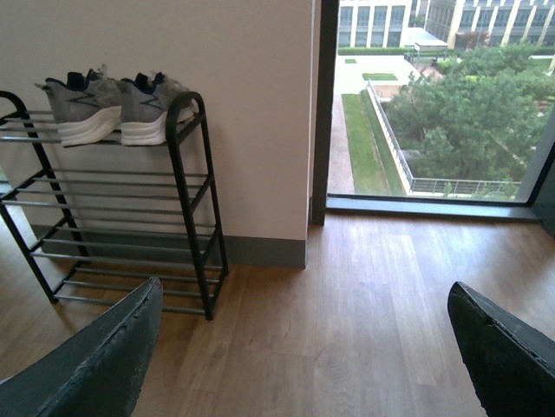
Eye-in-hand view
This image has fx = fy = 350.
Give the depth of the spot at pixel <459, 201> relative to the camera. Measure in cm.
approx. 137.7 centimetres
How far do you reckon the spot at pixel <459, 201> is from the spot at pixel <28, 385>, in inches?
approx. 60.1 inches
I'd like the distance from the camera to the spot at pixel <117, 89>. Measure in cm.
approx. 67.7 centimetres
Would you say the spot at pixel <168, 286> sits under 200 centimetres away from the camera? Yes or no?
yes
